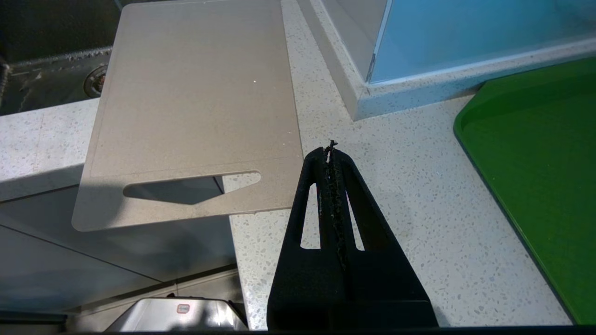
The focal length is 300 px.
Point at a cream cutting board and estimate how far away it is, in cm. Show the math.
Location: (195, 92)
Endpoints: (95, 119), (294, 97)
Apparent size = √((294 − 95)² + (119 − 97)²) = 200 px
Real size ≈ 25.8 cm
Depth = focal length × real size / apparent size = 300 × 25.8 / 200 = 38.7 cm
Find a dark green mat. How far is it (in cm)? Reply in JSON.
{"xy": [536, 153], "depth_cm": 36.5}
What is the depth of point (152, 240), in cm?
67.9
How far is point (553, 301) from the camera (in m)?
0.284
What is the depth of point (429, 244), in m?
0.309
